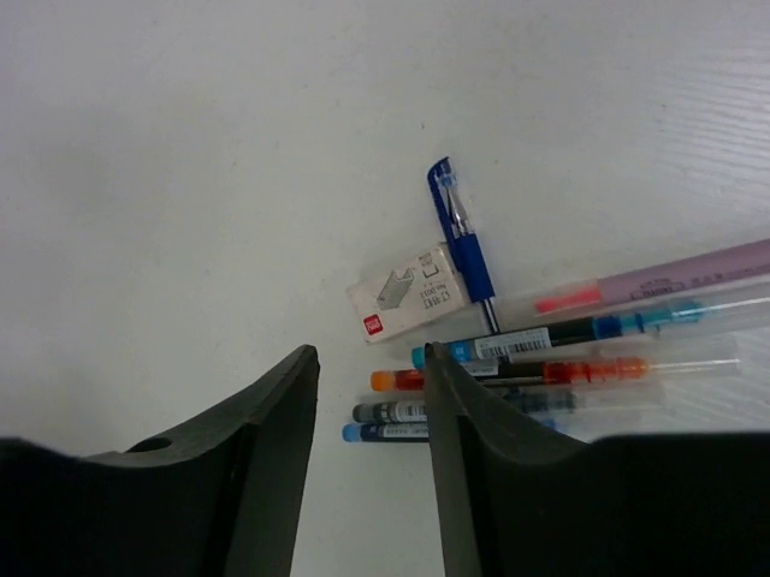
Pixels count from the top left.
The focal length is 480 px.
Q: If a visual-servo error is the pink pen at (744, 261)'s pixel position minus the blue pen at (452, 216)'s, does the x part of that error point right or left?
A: right
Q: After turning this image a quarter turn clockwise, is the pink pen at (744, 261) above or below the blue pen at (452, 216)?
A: below
